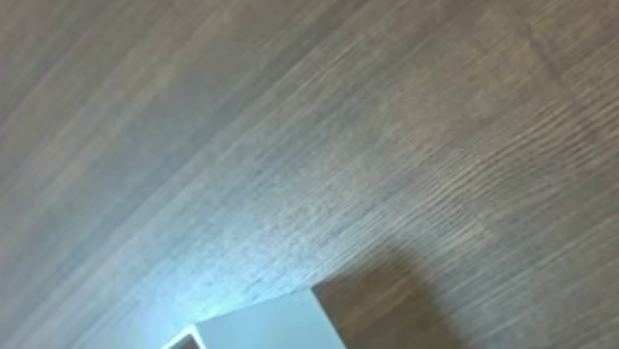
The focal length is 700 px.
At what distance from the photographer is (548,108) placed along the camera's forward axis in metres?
0.344

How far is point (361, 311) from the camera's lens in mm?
404

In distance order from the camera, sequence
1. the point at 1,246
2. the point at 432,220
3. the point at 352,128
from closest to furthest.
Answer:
the point at 432,220
the point at 352,128
the point at 1,246

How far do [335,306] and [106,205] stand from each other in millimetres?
193

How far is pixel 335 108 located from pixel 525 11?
12.3cm

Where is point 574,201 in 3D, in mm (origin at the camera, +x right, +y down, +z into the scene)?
(133, 14, 338)

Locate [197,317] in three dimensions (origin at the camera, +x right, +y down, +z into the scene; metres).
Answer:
(-0.071, 0.093, 0.470)

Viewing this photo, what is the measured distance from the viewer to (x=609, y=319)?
33.1 centimetres

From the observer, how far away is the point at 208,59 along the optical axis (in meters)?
0.461

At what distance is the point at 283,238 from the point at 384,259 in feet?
0.226

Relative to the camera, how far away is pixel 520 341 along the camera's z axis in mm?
355

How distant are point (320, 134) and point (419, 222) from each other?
81 millimetres

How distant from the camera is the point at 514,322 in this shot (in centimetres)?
35.6

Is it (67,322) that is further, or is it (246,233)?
(67,322)

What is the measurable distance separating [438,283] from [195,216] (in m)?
0.173

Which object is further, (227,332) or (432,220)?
(432,220)

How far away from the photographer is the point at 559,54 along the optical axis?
34.0cm

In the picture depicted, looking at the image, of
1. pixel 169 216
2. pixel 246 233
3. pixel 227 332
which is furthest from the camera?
pixel 169 216

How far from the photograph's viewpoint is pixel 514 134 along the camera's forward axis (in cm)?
35.4

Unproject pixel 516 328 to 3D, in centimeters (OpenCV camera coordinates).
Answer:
(10.8, 8.0, 35.6)

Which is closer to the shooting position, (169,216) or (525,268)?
(525,268)

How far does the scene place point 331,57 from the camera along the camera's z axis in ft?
1.349

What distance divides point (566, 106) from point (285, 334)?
0.617ft
